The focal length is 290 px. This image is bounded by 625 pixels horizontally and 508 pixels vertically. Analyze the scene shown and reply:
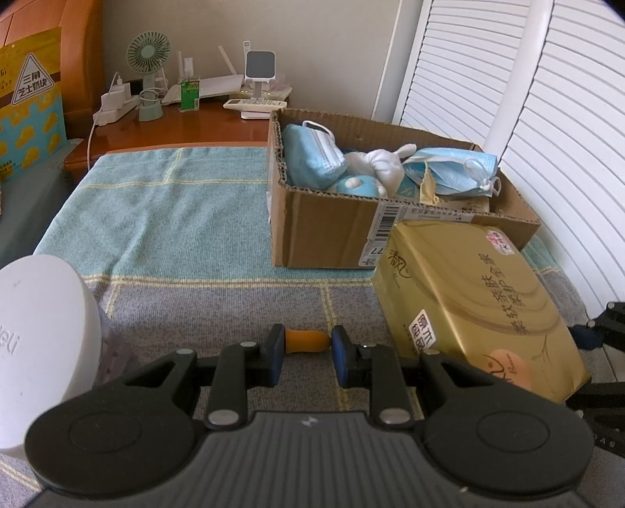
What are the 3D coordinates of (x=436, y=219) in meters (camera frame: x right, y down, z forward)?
(0.081, -0.028, 0.174)

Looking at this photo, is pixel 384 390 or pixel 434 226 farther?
pixel 434 226

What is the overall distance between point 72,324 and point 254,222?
17.2cm

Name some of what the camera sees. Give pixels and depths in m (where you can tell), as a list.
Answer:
- white-lidded jar (39, 344)
- cardboard box (324, 230): 0.176 m
- wooden bedside table (175, 125): 0.501 m
- tissue pack (468, 296): 0.127 m

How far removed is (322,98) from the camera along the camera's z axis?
77.7 centimetres

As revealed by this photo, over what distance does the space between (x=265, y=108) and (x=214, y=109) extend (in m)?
0.129

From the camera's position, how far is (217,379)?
0.075 metres

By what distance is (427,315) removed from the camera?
0.444 ft

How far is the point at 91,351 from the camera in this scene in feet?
0.268

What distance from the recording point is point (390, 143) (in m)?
0.270

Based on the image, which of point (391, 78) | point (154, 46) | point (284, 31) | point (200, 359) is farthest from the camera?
point (391, 78)

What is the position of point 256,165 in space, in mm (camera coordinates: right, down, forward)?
(-57, -105, 300)

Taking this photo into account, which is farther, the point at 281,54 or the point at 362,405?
the point at 281,54

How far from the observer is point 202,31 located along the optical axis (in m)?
0.567

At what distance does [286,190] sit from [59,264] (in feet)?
0.403

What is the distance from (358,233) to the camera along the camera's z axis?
0.180 m

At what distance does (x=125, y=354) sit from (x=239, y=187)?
0.185 m

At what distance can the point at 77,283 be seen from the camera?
0.093 m
